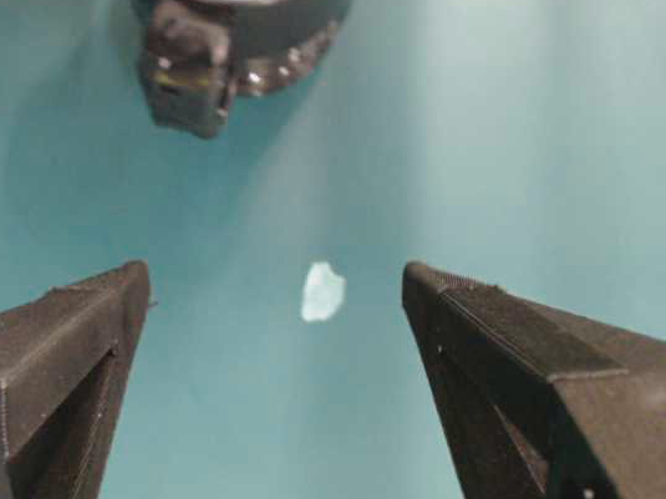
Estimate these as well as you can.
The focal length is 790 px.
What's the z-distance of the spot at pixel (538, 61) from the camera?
~27.0 cm
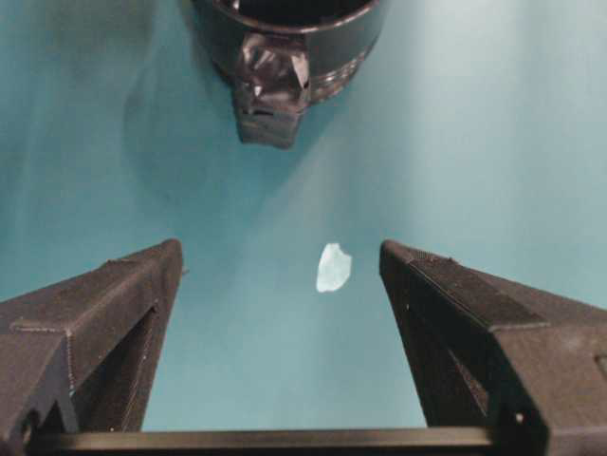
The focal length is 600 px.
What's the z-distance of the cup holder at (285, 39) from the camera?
~17.0 cm
